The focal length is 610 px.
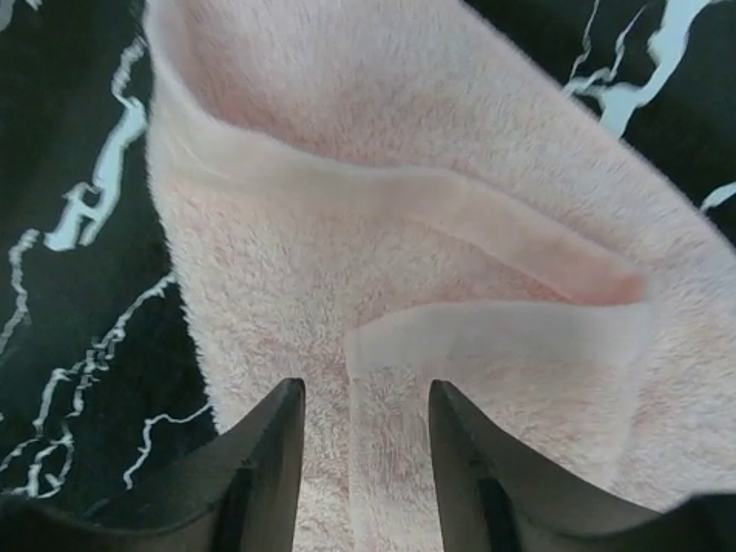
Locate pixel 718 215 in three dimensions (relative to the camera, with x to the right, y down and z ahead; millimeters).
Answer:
(91, -16, 157)

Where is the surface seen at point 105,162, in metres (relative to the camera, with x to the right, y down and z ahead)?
(-0.077, -0.033, 0.179)

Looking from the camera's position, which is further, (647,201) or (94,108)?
(94,108)

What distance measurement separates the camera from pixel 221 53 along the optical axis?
16.6cm

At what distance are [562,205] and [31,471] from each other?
0.184m

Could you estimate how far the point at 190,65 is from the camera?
16.4 cm

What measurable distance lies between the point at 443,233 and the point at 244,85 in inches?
2.65

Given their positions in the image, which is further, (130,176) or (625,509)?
(130,176)

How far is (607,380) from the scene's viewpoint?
0.154 metres

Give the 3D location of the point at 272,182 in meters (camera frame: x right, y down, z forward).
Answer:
(-0.025, -0.024, 0.158)

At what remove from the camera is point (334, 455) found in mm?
168

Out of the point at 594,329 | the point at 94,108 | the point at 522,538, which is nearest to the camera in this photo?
the point at 522,538

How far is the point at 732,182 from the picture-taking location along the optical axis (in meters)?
0.155

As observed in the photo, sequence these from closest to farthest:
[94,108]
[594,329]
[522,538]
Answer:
[522,538]
[594,329]
[94,108]

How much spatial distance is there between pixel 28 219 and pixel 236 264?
71mm

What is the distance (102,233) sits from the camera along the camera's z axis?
181mm

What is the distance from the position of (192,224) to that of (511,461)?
0.113 m

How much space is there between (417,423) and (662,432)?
0.066 meters

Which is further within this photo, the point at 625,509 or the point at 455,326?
the point at 455,326

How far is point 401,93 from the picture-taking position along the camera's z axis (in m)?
0.159

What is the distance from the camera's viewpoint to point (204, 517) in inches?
2.66

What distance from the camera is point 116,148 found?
17.8 centimetres
